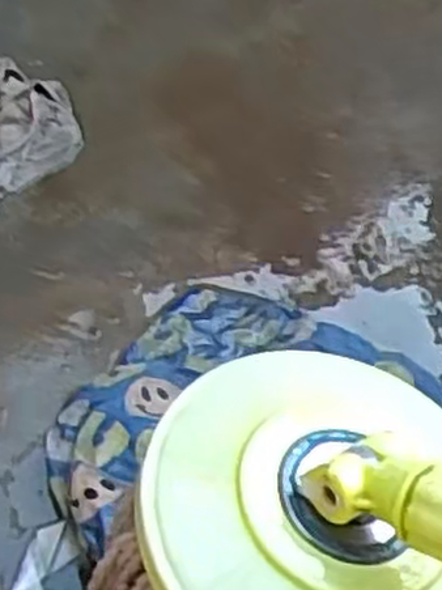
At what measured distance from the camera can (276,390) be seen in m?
0.424

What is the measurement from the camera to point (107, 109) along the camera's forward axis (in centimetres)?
100.8

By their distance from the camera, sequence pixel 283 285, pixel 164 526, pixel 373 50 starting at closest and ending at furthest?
pixel 164 526
pixel 283 285
pixel 373 50

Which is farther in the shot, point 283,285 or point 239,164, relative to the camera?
point 239,164

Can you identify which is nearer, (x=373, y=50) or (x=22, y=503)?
(x=22, y=503)

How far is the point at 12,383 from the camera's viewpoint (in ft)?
2.641

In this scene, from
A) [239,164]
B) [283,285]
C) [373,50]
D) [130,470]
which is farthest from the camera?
[373,50]

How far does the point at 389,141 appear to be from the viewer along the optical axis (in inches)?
40.23

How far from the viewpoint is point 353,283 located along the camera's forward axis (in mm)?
906

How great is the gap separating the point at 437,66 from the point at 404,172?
18.0 cm

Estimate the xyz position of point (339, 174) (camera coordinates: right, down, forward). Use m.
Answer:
(0.119, -0.121, 0.988)

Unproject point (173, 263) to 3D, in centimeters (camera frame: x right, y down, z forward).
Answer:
(-4.5, -2.9, 90.4)

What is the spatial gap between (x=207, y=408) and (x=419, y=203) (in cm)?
62.8

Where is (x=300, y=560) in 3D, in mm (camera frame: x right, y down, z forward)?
(30, 100, 363)

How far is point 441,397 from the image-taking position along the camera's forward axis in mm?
815

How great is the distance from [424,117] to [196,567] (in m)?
0.803

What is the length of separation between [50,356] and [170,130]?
11.61 inches

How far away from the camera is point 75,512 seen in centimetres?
68.6

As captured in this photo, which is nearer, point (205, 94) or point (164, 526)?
point (164, 526)

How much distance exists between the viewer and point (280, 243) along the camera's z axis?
3.060ft

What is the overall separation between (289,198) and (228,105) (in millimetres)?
136

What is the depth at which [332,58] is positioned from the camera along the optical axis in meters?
1.097

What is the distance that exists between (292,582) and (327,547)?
0.022 metres
